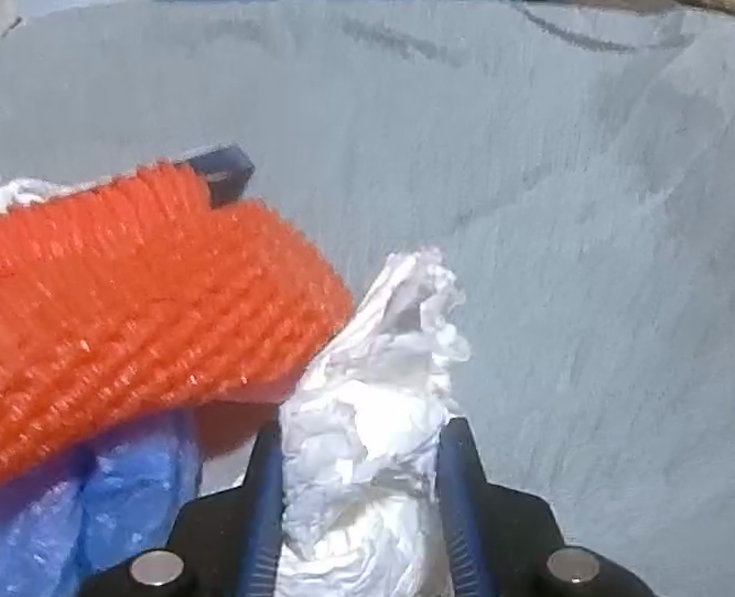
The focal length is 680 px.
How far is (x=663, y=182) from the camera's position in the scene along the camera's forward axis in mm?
258

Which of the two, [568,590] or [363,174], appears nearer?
[568,590]

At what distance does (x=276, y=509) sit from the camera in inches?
4.21

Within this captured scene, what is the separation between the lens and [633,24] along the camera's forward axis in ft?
1.17

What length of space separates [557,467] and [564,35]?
273 mm

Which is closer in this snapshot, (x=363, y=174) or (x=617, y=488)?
(x=617, y=488)

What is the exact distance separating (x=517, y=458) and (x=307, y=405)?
8.2cm

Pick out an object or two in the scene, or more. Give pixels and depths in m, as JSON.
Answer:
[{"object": "blue bag", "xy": [32, 519], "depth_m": 0.138}, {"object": "white plastic wad", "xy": [374, 431], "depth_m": 0.127}]

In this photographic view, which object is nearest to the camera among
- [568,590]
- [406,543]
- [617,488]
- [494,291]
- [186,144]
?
[568,590]

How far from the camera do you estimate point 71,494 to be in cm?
14.5

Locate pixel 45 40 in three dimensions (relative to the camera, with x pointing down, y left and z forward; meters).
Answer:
(-0.214, 0.270, 0.492)

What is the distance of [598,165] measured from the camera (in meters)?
0.28

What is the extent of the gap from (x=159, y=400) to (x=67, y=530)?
3.9 centimetres

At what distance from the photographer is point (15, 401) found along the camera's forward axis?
0.13 metres

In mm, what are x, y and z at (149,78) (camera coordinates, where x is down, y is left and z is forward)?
(-140, 140, 403)

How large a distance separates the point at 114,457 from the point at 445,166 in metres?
0.20

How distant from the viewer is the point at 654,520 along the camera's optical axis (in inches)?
6.41

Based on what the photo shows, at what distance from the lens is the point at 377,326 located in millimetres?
139
